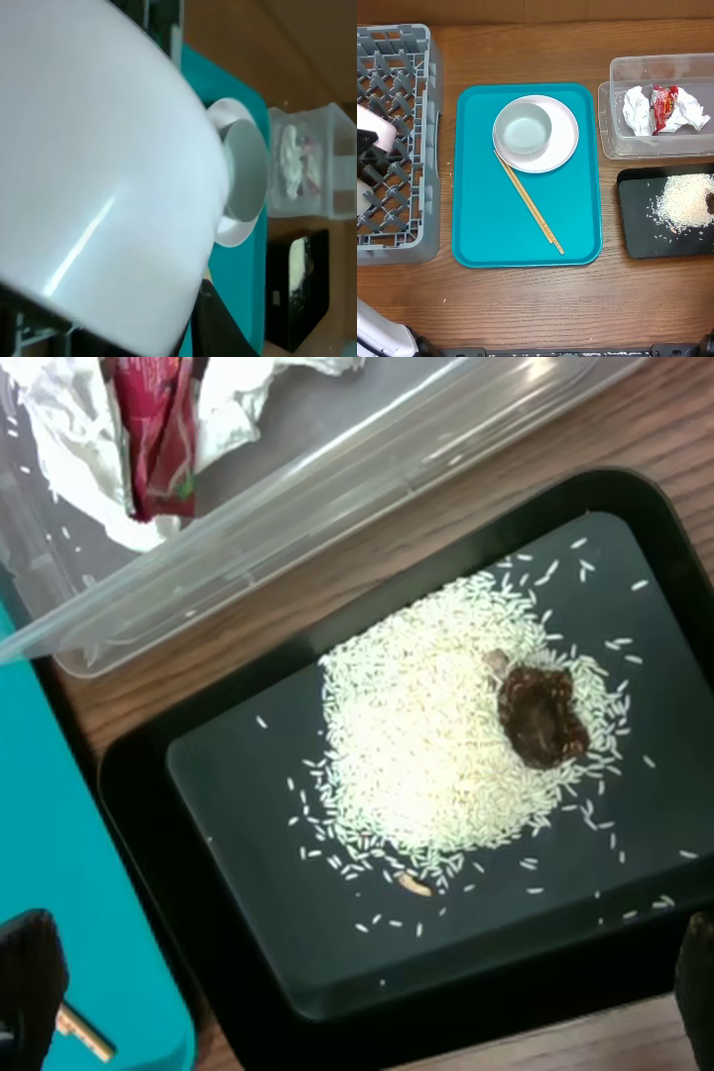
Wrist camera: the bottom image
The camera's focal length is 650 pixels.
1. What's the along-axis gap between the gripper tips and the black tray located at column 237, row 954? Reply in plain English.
Along the gripper's pointing direction, the black tray located at column 237, row 954 lies ahead of the fingertips by 0.179 m.
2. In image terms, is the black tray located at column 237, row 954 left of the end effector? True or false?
True.
